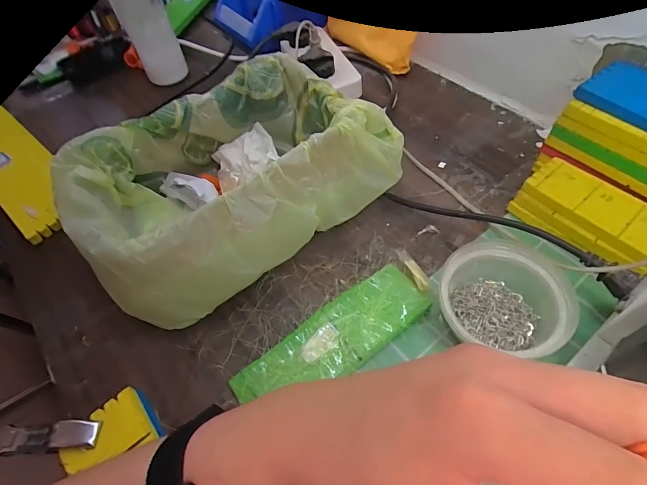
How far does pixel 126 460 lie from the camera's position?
0.211 meters

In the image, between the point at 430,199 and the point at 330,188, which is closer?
the point at 330,188

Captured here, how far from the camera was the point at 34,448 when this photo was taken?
298 millimetres

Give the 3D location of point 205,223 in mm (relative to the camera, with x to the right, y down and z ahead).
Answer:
(-92, -15, 295)

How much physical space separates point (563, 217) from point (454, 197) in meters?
0.105

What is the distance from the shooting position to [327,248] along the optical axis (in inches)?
15.24

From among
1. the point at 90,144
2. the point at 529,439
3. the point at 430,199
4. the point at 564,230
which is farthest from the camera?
the point at 430,199

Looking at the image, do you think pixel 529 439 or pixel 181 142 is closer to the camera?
pixel 529 439

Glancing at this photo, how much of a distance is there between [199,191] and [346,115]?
0.499ft

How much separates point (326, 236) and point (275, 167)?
105mm

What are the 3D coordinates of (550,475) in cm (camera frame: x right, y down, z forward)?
(6.4, 6.5, 10.6)

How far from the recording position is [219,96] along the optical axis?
36.8 centimetres

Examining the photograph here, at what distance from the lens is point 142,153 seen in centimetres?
35.1

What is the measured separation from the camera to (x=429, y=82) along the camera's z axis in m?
0.544

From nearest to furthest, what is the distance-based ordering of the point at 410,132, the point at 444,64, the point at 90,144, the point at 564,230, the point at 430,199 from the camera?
the point at 90,144 < the point at 564,230 < the point at 430,199 < the point at 410,132 < the point at 444,64

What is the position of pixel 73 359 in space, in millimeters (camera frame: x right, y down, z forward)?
(-241, 113, 364)

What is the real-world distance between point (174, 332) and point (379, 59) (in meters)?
0.457

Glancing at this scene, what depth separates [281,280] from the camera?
1.215 ft

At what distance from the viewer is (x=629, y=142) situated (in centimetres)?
34.3

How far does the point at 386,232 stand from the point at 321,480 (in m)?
0.281

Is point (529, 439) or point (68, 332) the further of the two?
point (68, 332)

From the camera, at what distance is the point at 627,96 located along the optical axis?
34.4cm

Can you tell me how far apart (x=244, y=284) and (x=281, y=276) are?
3.9cm
